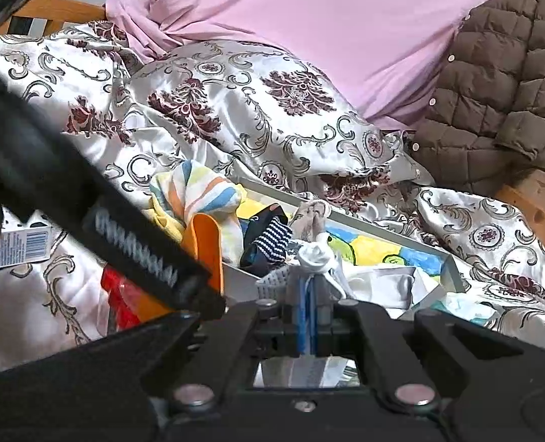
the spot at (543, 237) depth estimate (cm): 56.6
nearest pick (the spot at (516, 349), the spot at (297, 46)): spot at (516, 349)
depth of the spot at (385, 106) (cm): 107.6
